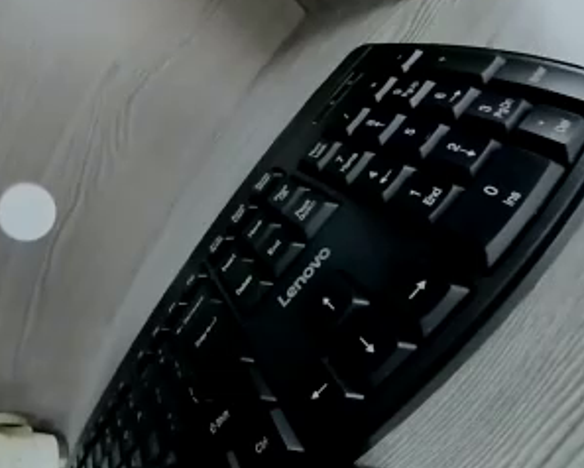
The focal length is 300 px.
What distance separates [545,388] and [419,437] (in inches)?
1.72

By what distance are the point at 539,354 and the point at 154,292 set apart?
9.76 inches

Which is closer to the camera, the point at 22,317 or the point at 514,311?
the point at 514,311

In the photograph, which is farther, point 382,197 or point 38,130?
point 38,130

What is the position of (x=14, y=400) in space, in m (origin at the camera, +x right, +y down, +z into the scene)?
(-0.302, 0.159, 0.209)

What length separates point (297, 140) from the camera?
0.462ft

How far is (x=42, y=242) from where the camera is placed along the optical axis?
0.693 feet

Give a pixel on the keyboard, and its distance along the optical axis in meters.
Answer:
[372, 246], 0.101 meters

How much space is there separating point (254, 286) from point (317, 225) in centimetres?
3.4

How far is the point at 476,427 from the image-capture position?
0.072m

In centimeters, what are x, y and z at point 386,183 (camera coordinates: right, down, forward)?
(3.5, -2.0, 11.3)

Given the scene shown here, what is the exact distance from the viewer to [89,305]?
24.9 cm

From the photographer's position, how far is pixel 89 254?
24.0 centimetres

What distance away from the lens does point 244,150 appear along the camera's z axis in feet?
0.750

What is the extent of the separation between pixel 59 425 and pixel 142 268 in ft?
0.752

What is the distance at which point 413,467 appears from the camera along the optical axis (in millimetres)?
75

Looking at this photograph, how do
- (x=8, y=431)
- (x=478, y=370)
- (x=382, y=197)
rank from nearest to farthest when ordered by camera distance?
1. (x=478, y=370)
2. (x=382, y=197)
3. (x=8, y=431)

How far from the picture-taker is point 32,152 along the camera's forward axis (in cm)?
19.0
